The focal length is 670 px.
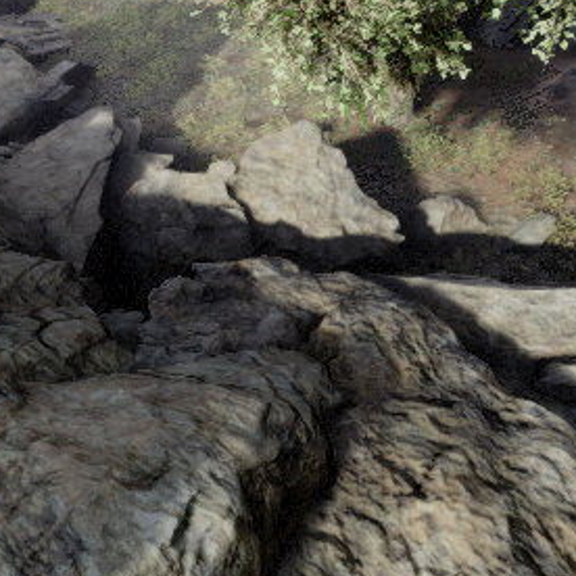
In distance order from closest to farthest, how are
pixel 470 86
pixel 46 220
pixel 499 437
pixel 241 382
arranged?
pixel 241 382
pixel 499 437
pixel 46 220
pixel 470 86

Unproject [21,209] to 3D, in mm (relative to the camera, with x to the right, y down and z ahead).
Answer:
(-5248, -1546, 12500)

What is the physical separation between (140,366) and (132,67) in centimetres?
1761

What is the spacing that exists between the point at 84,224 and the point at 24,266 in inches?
202

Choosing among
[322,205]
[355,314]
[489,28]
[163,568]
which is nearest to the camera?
[163,568]

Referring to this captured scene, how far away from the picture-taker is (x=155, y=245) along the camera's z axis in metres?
11.8

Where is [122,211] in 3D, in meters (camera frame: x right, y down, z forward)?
(-3.29, -1.53, 12.76)

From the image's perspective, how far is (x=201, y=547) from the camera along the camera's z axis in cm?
379

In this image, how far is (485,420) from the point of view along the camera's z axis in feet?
19.6

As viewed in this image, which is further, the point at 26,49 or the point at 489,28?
the point at 26,49

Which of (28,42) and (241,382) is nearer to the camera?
(241,382)

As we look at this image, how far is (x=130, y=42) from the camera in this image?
22855 mm

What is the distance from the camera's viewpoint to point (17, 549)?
3.61m

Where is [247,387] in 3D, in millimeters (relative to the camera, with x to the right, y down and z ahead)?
(-332, 686, 5105)

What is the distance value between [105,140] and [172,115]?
12.6ft

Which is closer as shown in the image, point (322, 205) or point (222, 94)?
point (322, 205)

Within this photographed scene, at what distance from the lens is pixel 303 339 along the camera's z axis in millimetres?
6789

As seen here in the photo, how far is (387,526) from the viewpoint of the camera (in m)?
4.78

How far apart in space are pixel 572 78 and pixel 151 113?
10.6 meters

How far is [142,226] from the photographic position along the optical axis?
483 inches

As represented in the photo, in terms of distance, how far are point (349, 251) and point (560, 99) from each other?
7337 mm

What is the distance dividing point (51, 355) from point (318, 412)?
224cm

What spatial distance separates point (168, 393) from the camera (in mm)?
4843
